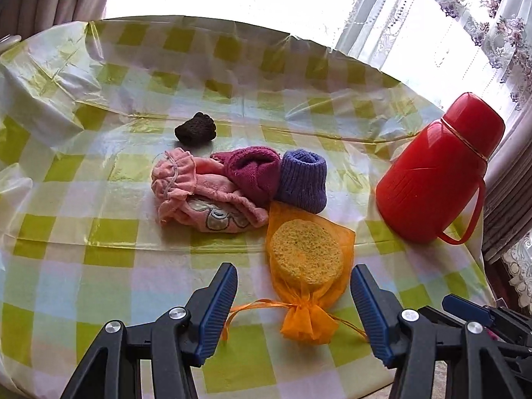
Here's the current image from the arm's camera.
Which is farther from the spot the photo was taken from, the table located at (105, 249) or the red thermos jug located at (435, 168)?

the red thermos jug

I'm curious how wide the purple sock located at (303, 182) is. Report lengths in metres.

0.053 m

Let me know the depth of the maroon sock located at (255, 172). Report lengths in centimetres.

24.1 cm

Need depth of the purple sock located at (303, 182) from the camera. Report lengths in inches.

10.2 in

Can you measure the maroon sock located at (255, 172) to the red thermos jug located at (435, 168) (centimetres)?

22.6 cm

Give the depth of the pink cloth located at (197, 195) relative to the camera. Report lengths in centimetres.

22.6 cm

